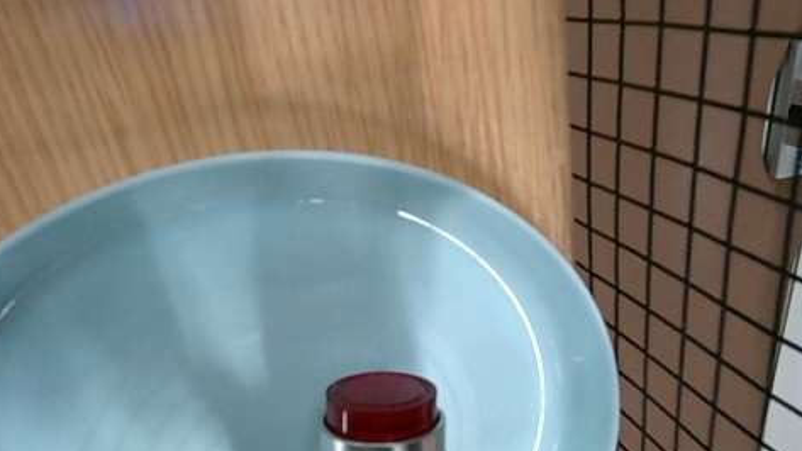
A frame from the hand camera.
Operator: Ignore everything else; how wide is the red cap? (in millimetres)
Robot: Around 21mm across.
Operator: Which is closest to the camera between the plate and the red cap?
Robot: Looks like the red cap.
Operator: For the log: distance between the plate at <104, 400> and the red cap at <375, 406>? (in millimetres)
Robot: About 71mm apart.
